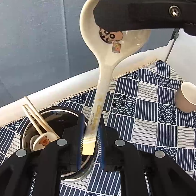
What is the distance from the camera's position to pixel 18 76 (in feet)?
0.976

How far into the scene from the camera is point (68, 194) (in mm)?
239

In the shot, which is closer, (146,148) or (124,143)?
(124,143)

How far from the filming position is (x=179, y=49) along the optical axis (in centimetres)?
64.8

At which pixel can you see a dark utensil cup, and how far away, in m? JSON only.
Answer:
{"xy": [51, 116], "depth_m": 0.192}

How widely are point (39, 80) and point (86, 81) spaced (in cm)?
15.7

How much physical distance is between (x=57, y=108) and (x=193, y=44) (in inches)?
30.06

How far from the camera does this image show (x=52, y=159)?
6.4cm

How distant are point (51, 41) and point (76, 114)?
7.87 inches

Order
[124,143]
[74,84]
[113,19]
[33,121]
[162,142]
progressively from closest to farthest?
[113,19]
[124,143]
[33,121]
[162,142]
[74,84]

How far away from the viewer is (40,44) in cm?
26.9

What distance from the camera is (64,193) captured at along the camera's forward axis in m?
0.238

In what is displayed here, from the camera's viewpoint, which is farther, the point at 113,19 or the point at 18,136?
the point at 18,136

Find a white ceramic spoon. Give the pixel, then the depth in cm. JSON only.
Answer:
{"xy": [107, 65], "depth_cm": 8.5}

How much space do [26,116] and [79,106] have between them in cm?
15.9

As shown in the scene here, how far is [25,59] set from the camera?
274 mm

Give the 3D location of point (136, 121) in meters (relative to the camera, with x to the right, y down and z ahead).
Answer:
(0.111, 0.069, 0.362)

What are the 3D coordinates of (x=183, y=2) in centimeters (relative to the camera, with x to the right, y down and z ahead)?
(3.8, -3.9, 3.5)

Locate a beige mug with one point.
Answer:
[189, 99]

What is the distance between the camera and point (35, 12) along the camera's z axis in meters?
0.203
